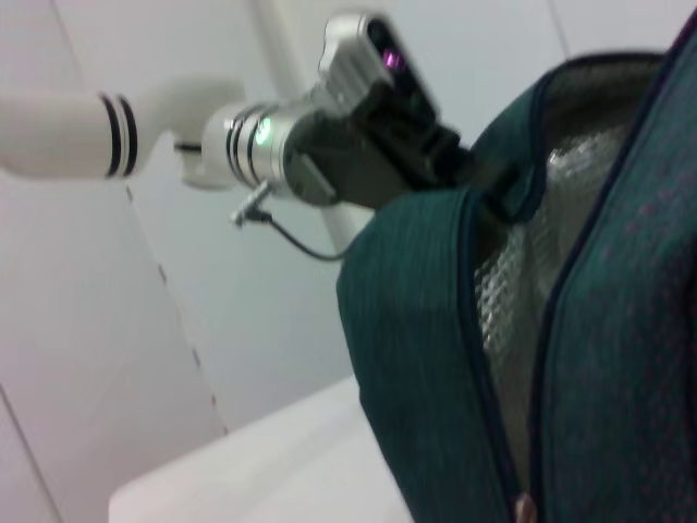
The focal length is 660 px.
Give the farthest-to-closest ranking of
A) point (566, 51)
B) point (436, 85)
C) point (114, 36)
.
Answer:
1. point (114, 36)
2. point (436, 85)
3. point (566, 51)

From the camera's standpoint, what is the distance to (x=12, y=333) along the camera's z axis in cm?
132.1

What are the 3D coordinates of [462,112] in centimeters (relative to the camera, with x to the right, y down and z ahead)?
(13.8, -19.6, 85.9)

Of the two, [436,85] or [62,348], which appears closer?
[436,85]

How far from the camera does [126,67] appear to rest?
1.31 metres

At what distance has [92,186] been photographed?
4.412 feet

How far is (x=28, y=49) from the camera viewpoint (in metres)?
1.28

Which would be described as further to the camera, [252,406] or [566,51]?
[252,406]

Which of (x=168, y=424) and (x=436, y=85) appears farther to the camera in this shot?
(x=168, y=424)

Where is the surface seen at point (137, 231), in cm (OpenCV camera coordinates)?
(-45.3, -6.6, 137.7)

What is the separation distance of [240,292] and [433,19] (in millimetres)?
763

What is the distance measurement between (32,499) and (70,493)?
0.07 metres

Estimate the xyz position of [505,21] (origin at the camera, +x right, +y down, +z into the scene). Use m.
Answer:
(0.165, -0.266, 0.730)

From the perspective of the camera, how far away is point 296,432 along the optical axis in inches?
27.13

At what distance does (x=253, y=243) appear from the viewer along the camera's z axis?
139.5 cm

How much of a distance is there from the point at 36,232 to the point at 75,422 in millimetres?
391

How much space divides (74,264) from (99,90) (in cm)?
35.1

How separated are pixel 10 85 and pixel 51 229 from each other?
0.28 metres

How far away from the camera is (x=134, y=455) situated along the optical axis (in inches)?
54.86

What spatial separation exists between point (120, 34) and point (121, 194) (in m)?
0.31

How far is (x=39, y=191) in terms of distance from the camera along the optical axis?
1.32 metres

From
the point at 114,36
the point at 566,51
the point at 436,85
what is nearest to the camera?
the point at 566,51

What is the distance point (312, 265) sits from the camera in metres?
1.41
